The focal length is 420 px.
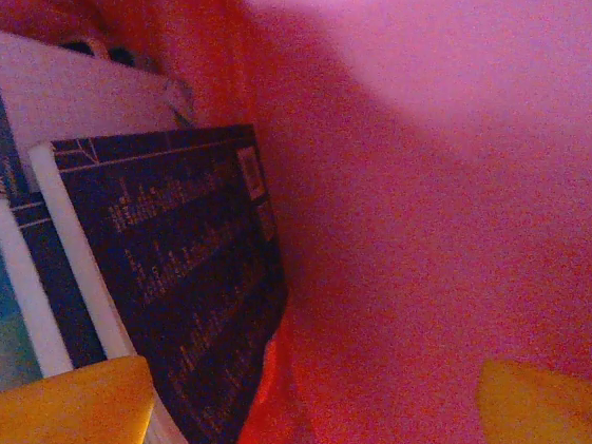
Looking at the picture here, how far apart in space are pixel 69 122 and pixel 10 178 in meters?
0.034

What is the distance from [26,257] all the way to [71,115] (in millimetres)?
60

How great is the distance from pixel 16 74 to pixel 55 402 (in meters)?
0.105

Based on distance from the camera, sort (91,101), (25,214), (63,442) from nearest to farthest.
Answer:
(63,442)
(25,214)
(91,101)

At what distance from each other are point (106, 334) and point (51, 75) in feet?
0.290

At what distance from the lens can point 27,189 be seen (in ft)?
0.407

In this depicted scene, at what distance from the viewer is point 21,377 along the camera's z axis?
123 mm

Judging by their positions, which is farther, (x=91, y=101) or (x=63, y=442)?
(x=91, y=101)

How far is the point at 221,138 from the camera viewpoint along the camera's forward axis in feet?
0.674

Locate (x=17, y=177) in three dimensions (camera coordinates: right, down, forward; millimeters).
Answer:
(-80, -13, 122)

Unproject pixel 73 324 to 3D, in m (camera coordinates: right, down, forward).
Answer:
(-0.062, 0.029, 0.117)

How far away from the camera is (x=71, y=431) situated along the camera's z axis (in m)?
0.065

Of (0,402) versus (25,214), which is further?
(25,214)

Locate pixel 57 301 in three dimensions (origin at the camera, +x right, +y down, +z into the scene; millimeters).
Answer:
(-65, 22, 114)

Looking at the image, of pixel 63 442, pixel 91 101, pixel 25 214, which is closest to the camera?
pixel 63 442

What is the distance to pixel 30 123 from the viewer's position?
130 millimetres

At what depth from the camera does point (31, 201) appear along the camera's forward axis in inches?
4.46

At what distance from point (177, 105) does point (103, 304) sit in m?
0.128

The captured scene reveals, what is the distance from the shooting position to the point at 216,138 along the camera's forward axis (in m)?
0.202

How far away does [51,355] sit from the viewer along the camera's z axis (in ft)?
0.373

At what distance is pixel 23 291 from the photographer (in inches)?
4.39

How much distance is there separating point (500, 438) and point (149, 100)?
186 mm
